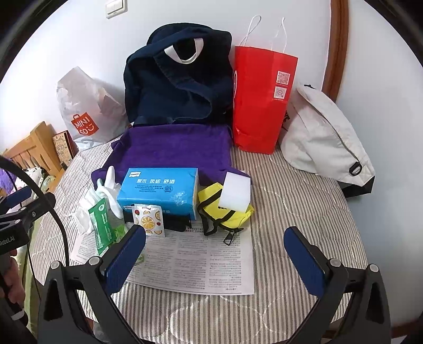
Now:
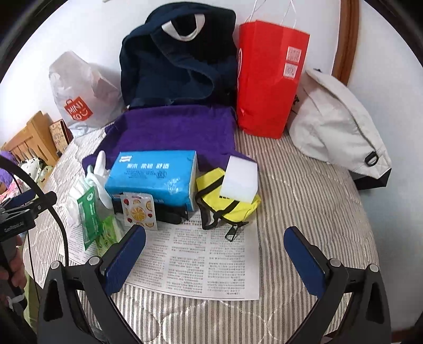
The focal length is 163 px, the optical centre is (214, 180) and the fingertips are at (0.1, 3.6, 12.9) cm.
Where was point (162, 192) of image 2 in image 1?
[169, 204]
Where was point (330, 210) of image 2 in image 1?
[317, 217]
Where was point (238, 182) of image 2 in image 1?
[234, 194]
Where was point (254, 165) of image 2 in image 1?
[248, 179]
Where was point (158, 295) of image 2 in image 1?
[166, 292]
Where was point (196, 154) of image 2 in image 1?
[197, 171]
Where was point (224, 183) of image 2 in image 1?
[222, 196]
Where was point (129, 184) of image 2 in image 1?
[139, 197]
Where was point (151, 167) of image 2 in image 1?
[158, 182]
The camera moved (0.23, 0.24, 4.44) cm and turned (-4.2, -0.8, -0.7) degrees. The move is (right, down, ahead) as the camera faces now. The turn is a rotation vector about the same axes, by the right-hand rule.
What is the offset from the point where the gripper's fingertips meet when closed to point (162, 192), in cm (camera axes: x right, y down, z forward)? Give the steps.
Match in image 1: (169, 204)
Lens distortion: small
With the camera's turn undone = (169, 204) rotated by (4.2, 0.8, 0.7) degrees = (172, 191)
Parallax in x = 172 - 162 = 10 px
Pixels from centre = 172 - 214 = -42 px
Depth = (focal length * move right - pixels from centre * move ahead) / parallax = (163 * 0.23 - (-42) * 4.44) / 10 = (37.49 - (-186.48)) / 10 = 223.97 / 10 = 22.4 cm
Right of the camera ≈ -7.5 cm
Down from the camera ≈ 1.8 cm
From the fingertips = (right, down, depth) - fingertips = (-7.5, 1.8, 22.4) - (0.1, 3.6, 12.9) = (-7.6, -1.8, 9.5) cm
Between the fingers? no
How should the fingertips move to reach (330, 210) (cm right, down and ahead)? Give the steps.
Match in image 1: (317, 217)
Lens distortion: too large to triangulate
Depth by eye ≈ 26.0 cm
Right of the camera ≈ 22.9 cm
Down from the camera ≈ 6.0 cm
From the fingertips = (right, down, depth) - fingertips = (22.9, 6.0, 26.0) - (0.1, 3.6, 12.9) = (22.8, 2.4, 13.1) cm
Between the fingers? no
